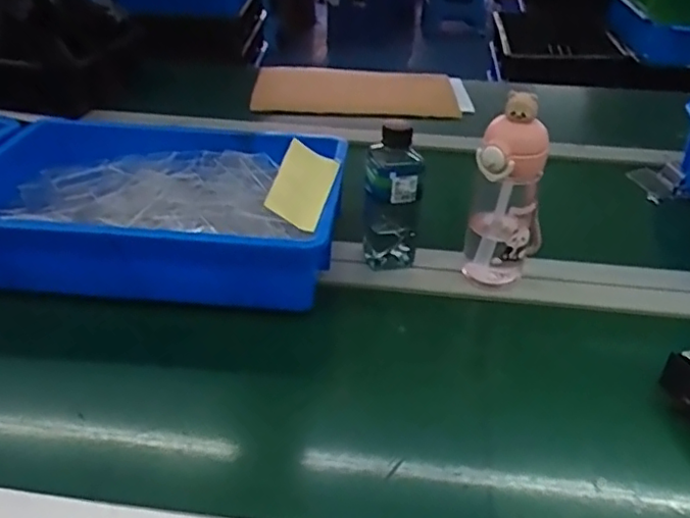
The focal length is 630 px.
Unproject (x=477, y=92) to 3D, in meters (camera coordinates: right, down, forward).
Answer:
(0.281, -0.355, 1.338)

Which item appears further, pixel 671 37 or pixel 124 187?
pixel 671 37

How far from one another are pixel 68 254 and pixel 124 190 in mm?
126

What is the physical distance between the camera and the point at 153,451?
4.664 ft

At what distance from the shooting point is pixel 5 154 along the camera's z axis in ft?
2.65

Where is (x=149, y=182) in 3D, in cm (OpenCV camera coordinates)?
(-24.8, -9.8, 79.8)

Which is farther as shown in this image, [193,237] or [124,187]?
[124,187]

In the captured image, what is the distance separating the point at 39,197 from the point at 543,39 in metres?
1.36

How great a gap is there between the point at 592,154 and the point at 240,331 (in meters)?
0.64

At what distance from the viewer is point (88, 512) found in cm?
47.8

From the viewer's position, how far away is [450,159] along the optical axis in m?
0.87

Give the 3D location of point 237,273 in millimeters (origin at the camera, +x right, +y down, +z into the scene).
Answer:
(-121, 17, 707)

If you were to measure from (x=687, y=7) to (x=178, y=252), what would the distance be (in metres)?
1.41

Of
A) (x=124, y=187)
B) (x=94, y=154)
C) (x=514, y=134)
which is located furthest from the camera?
(x=94, y=154)

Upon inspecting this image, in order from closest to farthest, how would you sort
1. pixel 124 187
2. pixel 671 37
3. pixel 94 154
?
pixel 124 187, pixel 94 154, pixel 671 37

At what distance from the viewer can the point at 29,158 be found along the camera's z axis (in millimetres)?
834

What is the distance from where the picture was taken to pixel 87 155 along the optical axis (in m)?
0.89

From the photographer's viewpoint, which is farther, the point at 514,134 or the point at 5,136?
the point at 5,136

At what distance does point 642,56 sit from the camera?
153.6 cm

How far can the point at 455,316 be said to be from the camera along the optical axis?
72.4cm

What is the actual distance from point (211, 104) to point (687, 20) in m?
1.16

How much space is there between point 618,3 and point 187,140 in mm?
1398

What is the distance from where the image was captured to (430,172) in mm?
869
